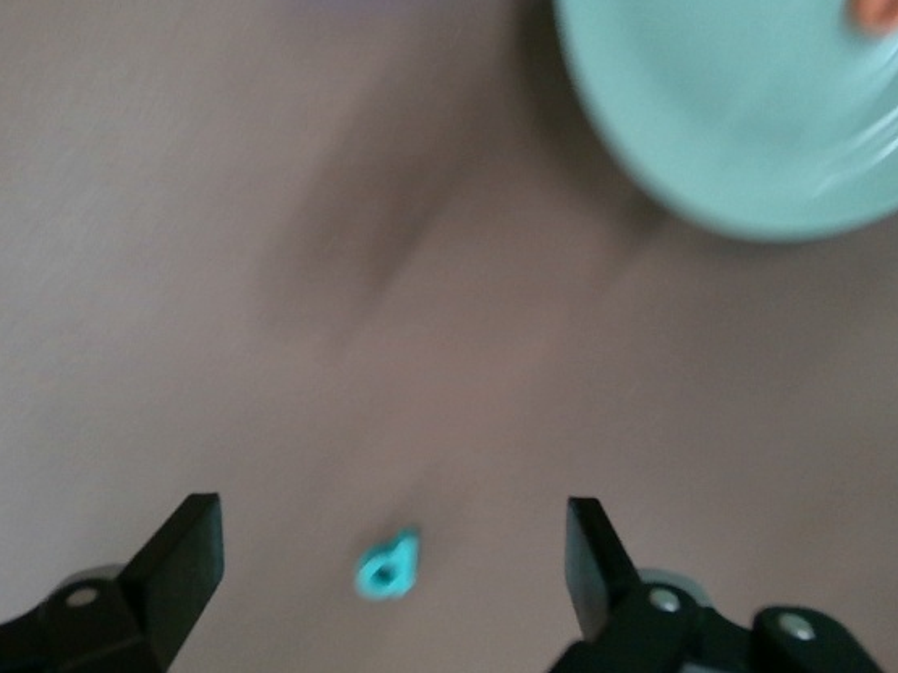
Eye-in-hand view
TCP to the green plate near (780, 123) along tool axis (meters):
0.077
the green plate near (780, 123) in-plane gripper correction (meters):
right by 0.136; up by 0.112
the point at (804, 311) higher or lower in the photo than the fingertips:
higher
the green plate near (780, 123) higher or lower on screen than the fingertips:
higher
